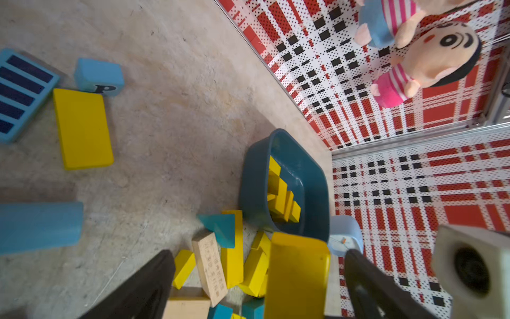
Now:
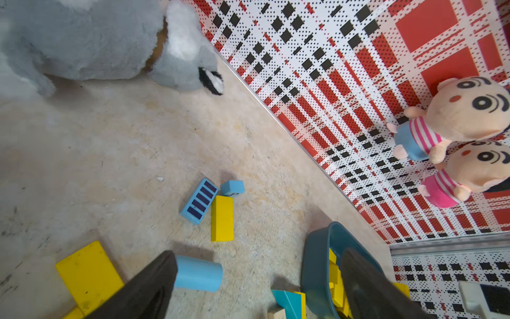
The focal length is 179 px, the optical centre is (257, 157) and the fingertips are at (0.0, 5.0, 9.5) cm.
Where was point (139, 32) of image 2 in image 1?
out of view
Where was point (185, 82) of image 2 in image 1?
out of view
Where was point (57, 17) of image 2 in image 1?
out of view
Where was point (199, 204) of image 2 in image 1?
[3, 103]
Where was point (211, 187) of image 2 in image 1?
[35, 72]
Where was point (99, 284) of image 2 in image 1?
out of view
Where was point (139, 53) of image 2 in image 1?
out of view
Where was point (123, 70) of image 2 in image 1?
out of view
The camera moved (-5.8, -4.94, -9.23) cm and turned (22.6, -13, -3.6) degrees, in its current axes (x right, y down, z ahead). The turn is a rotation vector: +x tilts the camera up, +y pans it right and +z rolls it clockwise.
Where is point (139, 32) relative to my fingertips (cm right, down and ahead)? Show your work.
In image 1: out of view, so can't triangulate
Depth ≈ 20.7 cm
Right of the camera ≈ -13.7 cm
Down from the camera ≈ -13.6 cm
Offset = (right, down, depth) - fingertips = (-13.7, -13.6, 20.7) - (0.0, 5.0, 9.5) = (-13.7, -18.6, 11.2) cm
Between the fingers? no
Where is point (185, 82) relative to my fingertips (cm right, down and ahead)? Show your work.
In image 1: out of view, so can't triangulate
Depth ≈ 27.6 cm
Right of the camera ≈ -11.1 cm
Down from the camera ≈ -10.8 cm
Offset = (right, down, depth) - fingertips = (-11.1, -10.8, 27.6) - (0.0, 5.0, 9.5) = (-11.1, -15.8, 18.1) cm
Between the fingers? no
